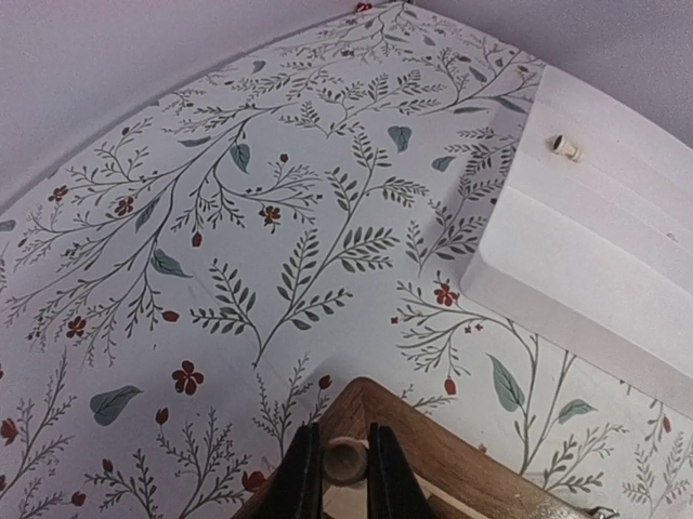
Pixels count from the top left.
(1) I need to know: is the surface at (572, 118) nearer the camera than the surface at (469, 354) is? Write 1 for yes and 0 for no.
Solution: 0
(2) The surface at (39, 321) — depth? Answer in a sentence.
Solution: It's 17.4 cm away.
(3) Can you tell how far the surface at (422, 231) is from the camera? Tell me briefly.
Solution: 21.8 cm or so.
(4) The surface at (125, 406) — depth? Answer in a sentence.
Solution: Its depth is about 15.4 cm.
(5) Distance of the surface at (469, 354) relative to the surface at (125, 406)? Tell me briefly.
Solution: Just about 17.9 cm.
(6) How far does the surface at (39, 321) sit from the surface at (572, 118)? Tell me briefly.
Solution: Roughly 47.0 cm.
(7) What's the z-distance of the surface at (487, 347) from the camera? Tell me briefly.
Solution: Maybe 18.0 cm.
